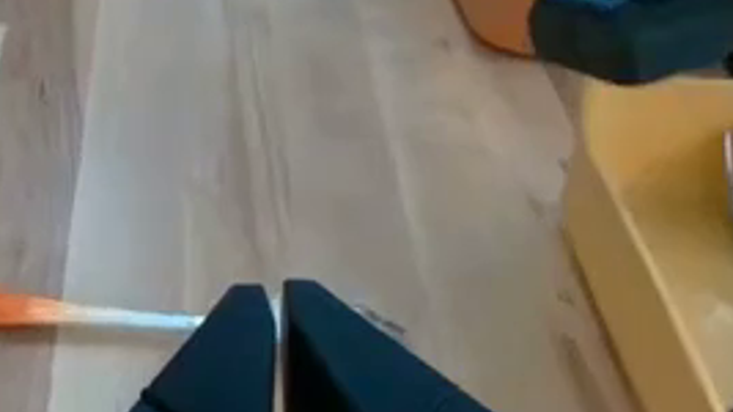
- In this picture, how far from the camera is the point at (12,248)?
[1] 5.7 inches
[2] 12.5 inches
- 2
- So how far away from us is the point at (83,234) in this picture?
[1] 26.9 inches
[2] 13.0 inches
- 2
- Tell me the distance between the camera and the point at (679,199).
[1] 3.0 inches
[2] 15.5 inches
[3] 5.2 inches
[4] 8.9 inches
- 2
